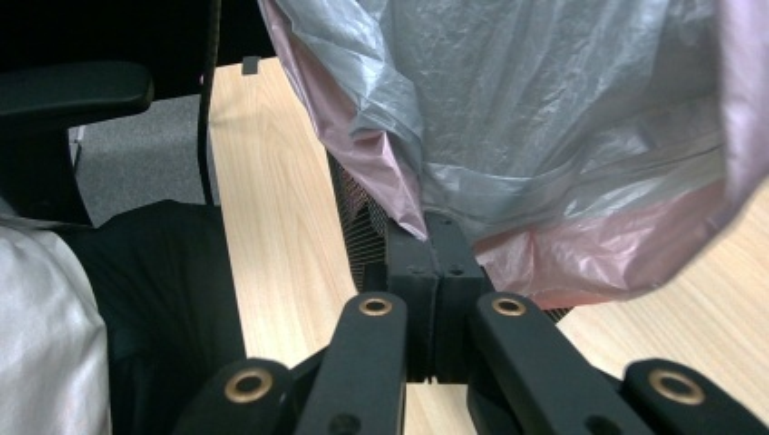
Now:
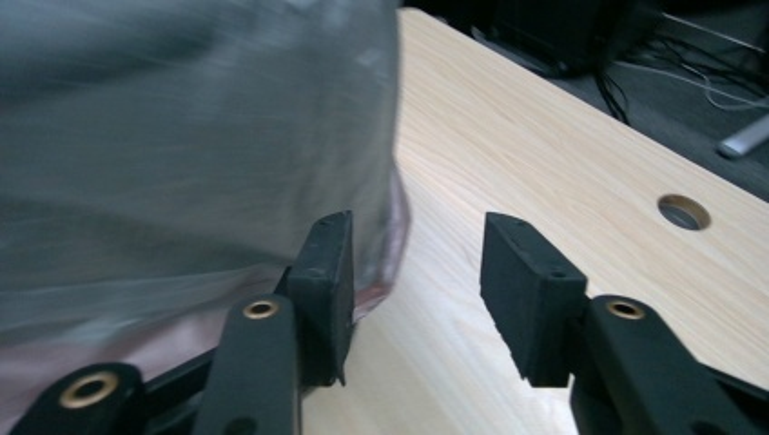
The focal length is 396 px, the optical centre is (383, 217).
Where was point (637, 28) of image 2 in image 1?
out of view
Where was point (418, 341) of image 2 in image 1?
hidden
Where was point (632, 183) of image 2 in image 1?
out of view
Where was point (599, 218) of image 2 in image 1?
[754, 264]
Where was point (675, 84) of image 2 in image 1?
out of view
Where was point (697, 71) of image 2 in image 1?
out of view
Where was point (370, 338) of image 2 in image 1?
hidden
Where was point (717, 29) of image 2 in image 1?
out of view
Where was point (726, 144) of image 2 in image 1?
out of view
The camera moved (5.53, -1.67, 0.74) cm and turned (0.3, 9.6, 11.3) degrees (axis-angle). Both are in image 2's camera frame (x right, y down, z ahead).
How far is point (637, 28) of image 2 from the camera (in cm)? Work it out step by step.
Same point in image 1: out of view, so can't triangulate
Depth by eye ≈ 170.7 cm
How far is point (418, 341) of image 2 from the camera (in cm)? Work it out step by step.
Same point in image 1: hidden, so can't triangulate
Depth by eye ≈ 31.1 cm
